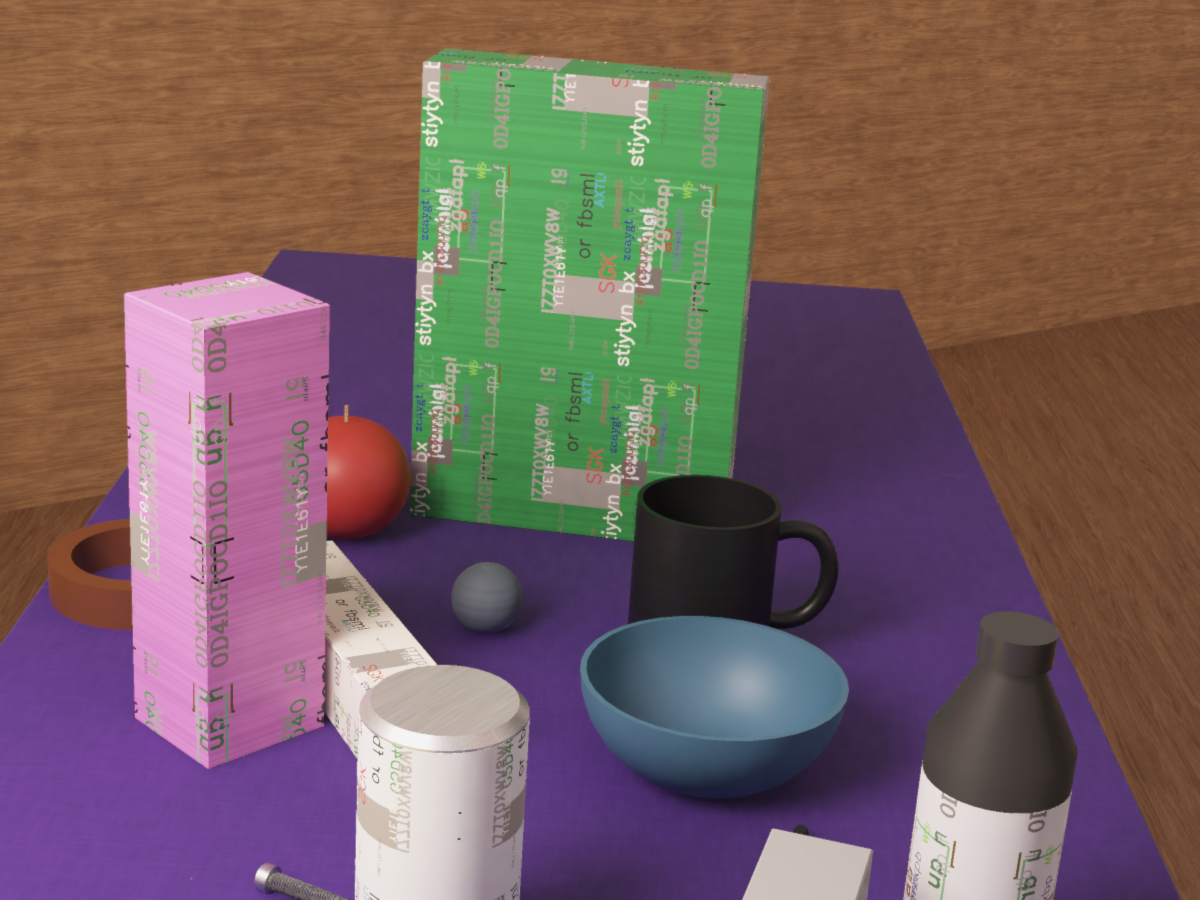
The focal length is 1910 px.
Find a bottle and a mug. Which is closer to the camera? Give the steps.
Bottle: pixel (995, 774), depth ~ 73.4 cm
Mug: pixel (718, 556), depth ~ 100.0 cm
Comparison: 73.4 < 100.0
Answer: bottle
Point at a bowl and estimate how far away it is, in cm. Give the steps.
Position in the image: (713, 699)
Endpoints: (582, 689), (838, 725)
Apparent size = sqrt((838 - 582)**2 + (725 - 689)**2) = 259 px
Physical size ~ 12.2 cm
Distance from the camera = focal length * physical size / apparent size = 1910 * 12.2 / 259 = 90.0 cm
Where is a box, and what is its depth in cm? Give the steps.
Position in the image: (578, 285)
Endpoints: (556, 531), (597, 61)
Apparent size = sqrt((597 - 556)**2 + (531 - 61)**2) = 472 px
Physical size ~ 29.3 cm
Distance from the camera = focal length * physical size / apparent size = 1910 * 29.3 / 472 = 118.6 cm
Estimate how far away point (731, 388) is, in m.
1.163
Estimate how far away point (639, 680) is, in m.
0.978
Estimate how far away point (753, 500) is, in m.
1.057
